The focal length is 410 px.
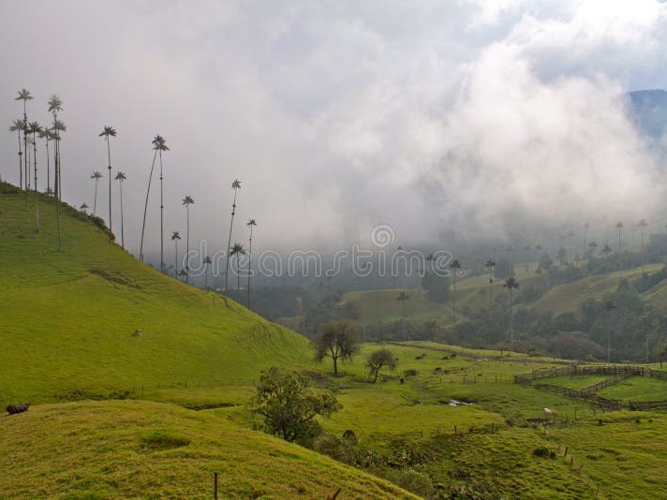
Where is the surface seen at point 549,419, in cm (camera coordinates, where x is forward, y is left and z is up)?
(5833, -3014, -2370)

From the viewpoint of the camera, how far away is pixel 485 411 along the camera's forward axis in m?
63.5

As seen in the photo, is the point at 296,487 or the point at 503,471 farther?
the point at 503,471

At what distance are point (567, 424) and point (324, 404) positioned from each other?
35563mm

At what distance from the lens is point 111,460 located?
25.1 m

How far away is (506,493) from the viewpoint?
115ft

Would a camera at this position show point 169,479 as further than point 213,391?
No

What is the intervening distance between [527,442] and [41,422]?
4801 centimetres

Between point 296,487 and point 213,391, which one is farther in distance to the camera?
point 213,391

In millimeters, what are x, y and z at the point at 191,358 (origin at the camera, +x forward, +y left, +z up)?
(76809, 26726, -20408)

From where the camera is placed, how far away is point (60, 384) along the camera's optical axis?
53.6 metres

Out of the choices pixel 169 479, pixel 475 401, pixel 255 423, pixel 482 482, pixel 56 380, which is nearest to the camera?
pixel 169 479

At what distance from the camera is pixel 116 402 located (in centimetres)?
4468

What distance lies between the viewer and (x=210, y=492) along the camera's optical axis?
21621mm

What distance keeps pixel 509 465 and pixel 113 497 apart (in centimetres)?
3540

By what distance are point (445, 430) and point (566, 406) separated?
2639 cm

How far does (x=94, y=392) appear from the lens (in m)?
53.7

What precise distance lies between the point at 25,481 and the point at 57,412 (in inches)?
665

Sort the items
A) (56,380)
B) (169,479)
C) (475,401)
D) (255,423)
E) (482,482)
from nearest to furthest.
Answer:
(169,479) < (482,482) < (255,423) < (56,380) < (475,401)

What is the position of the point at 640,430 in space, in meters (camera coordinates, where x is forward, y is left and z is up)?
(49.37, -36.08, -21.29)

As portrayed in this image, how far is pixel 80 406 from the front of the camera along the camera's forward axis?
4046 cm

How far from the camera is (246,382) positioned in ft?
245

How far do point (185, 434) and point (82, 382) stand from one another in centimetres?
3472
